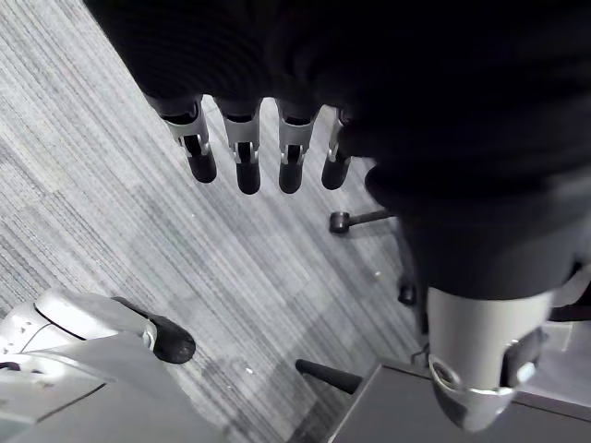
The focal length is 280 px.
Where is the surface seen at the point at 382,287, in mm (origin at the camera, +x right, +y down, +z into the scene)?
(235, 167, 824)

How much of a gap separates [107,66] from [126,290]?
0.44 metres

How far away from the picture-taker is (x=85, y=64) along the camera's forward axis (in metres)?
0.53

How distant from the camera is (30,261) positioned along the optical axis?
469 millimetres

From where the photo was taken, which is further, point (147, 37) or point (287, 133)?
point (287, 133)

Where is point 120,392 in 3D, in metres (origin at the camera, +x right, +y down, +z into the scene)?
(-0.119, 0.105, 0.182)

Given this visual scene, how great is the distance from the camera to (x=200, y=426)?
0.661ft

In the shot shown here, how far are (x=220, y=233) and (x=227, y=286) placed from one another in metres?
0.12

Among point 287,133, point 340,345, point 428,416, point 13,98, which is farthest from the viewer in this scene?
point 340,345

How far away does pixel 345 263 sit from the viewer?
77.1cm

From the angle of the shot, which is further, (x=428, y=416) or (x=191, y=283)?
(x=191, y=283)

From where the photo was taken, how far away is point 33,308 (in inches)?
10.82

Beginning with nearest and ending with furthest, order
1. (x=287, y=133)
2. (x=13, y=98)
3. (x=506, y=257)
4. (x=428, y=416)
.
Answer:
(x=506, y=257)
(x=287, y=133)
(x=428, y=416)
(x=13, y=98)

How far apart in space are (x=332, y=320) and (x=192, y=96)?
707 millimetres

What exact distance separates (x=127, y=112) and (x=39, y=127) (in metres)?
0.15

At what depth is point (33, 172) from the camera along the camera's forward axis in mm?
481

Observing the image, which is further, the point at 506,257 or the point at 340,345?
the point at 340,345

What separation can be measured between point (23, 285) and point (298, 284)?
512 mm

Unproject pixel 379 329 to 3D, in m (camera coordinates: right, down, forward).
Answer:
(0.217, 0.281, 0.801)

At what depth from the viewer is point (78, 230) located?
50.1cm

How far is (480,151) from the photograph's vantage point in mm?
45

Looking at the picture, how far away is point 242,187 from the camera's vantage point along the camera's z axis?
0.623ft

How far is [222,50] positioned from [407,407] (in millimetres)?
481
